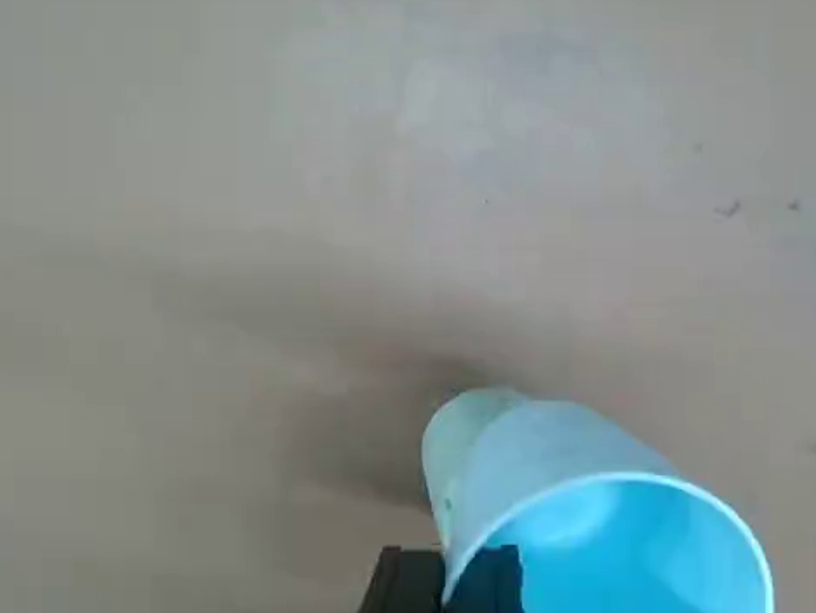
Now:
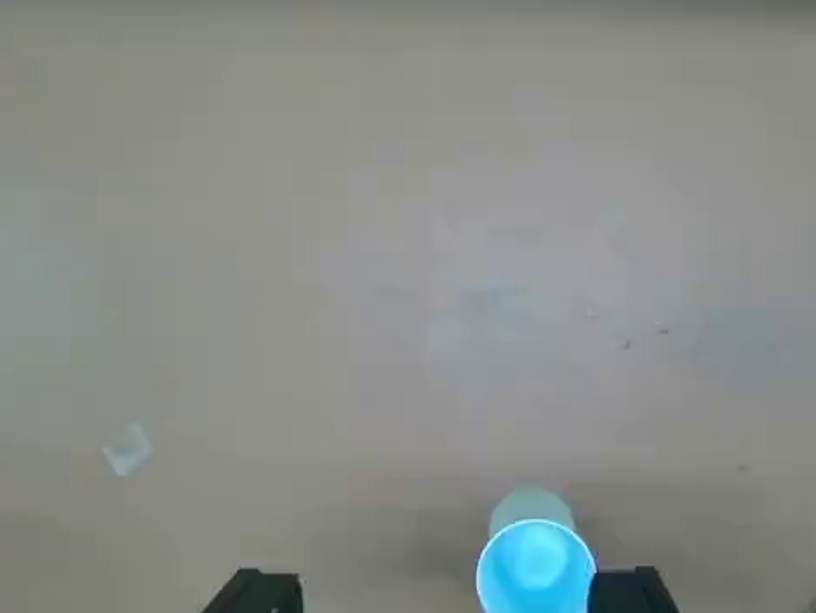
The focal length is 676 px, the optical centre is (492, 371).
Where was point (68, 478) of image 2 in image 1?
out of view
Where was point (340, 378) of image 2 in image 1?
[233, 111]
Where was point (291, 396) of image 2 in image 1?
[133, 115]
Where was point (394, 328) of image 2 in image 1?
[355, 49]
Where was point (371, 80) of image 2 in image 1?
out of view
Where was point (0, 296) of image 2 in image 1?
out of view
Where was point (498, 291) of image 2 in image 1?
[558, 45]
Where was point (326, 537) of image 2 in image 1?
[149, 379]
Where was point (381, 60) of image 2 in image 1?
out of view
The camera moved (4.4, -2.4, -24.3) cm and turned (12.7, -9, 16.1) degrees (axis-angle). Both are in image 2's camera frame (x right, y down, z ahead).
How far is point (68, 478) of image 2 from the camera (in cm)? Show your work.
In image 1: out of view, so can't triangulate
Estimated depth ≈ 60.9 cm
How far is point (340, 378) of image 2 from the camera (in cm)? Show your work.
In image 1: (233, 111)
Lens distortion: small
With the camera's turn undone = (233, 111) rotated by (-12.7, 9, -16.1) degrees = (321, 338)
Shift in y = 338 − 378 = -40 px
Pixels from centre = 338 − 371 = -33 px
Depth = (focal length × move down − pixels from centre × move ahead) ÷ shift = (676 × (-2.4) − (-33) × (-24.3)) ÷ (-40) = (-1622.4 − 801.9) ÷ (-40) = -2424.3 ÷ (-40) = 60.6 cm
